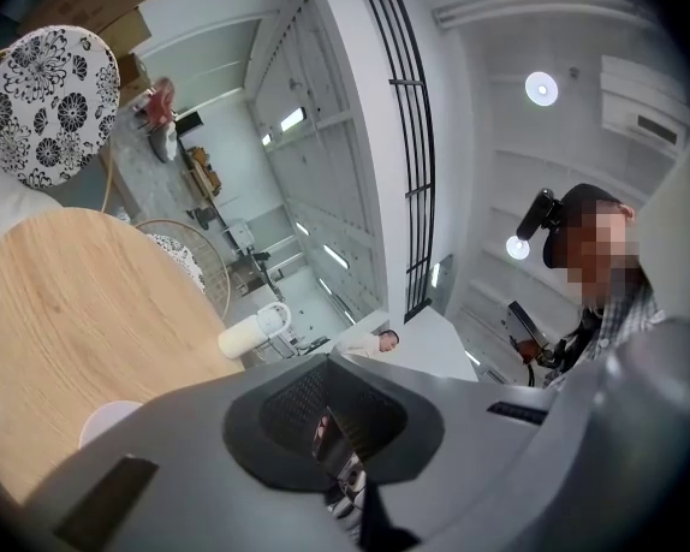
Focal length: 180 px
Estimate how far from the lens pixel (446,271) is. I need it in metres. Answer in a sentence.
Seen from the camera, pixel (446,271) lies at a depth of 4.52 m.
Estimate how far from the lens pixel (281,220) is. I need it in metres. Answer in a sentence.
Seen from the camera, pixel (281,220) lies at a depth of 5.76 m.
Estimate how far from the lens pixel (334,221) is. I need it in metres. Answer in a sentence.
Seen from the camera, pixel (334,221) lies at a depth of 3.58 m.
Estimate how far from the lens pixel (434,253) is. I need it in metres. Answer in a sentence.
Seen from the camera, pixel (434,253) lies at a depth of 3.62 m.
